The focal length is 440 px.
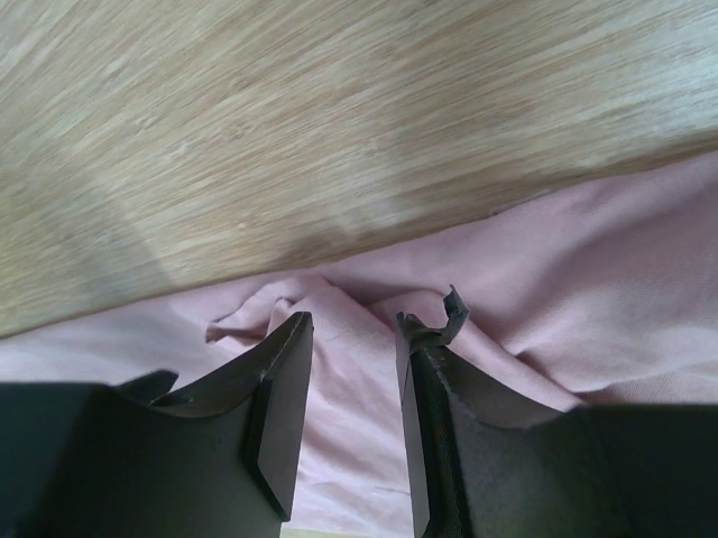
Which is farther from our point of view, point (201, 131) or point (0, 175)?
point (0, 175)

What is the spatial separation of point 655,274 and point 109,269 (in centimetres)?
27.2

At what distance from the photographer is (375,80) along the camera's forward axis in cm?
14.4

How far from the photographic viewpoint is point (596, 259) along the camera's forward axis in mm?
132

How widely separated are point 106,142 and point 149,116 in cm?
3.6

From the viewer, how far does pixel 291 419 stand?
0.108 m

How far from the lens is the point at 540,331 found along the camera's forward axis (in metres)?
0.149

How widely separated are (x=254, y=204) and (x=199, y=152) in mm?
32

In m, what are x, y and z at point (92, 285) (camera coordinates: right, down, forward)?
(-0.172, 0.011, 0.279)

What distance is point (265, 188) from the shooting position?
186 millimetres

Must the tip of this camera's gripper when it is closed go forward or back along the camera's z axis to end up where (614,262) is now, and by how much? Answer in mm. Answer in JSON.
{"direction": "back", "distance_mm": 23}

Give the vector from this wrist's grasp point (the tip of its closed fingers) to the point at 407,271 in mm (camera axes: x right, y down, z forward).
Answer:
(21, -17, 20)

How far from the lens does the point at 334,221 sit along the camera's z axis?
7.13 inches

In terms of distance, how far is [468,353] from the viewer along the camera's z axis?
16.7 centimetres

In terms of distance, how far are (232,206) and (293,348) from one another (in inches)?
4.28

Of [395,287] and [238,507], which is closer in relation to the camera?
[238,507]

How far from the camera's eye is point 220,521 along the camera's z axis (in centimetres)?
6.6

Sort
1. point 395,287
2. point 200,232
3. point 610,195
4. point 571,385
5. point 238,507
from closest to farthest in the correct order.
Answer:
1. point 238,507
2. point 610,195
3. point 571,385
4. point 395,287
5. point 200,232

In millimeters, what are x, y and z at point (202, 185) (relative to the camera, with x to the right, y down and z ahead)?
(-71, -38, 198)

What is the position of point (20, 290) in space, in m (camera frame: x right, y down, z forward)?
(-0.251, 0.016, 0.321)

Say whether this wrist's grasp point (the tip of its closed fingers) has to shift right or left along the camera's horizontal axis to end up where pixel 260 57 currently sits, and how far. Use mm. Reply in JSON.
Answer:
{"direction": "left", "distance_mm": 33}

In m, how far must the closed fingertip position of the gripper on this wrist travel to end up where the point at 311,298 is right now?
0.035

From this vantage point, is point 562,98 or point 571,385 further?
point 571,385

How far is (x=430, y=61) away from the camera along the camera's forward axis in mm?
135

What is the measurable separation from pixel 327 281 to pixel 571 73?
0.371 feet

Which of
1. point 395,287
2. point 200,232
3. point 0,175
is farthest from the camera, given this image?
point 0,175

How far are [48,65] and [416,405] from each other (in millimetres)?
215
